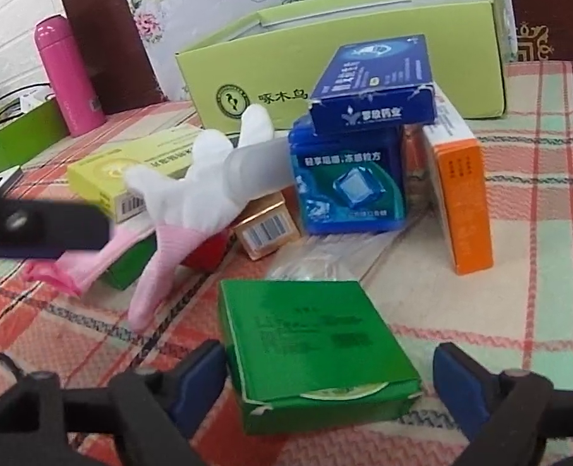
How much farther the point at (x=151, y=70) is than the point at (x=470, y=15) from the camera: 372 mm.
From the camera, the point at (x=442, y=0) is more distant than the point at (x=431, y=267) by 188 mm.
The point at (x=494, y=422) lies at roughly 71 mm from the camera.
